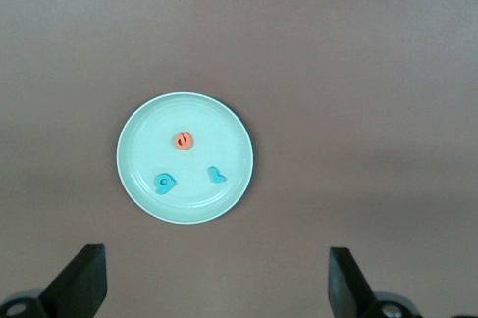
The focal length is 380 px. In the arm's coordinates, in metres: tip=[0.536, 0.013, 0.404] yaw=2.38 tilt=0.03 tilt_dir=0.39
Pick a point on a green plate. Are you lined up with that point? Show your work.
Green plate: pixel (185, 160)
Spot straight below the gripper: (238, 121)
Error right in the picture ≈ -0.080 m
Error up in the picture ≈ -0.061 m
Picture right, in the arm's axes = (cos(yaw), sin(yaw)) = (cos(2.38), sin(2.38)) = (-0.724, 0.690)
Picture up, in the arm's axes = (-sin(yaw), cos(yaw)) = (-0.690, -0.724)
Move = error right × picture right + error up × picture up = -0.080 × (-0.724, 0.690) + (-0.061) × (-0.690, -0.724) = (0.100, -0.011) m
Target = tip + move = (0.536, 0.013) + (0.100, -0.011) = (0.636, 0.002) m
Length of the move = √(0.100² + (-0.011)²) = 0.101 m
Lined up (within 0.02 m)? 0.101 ≥ 0.02, so no
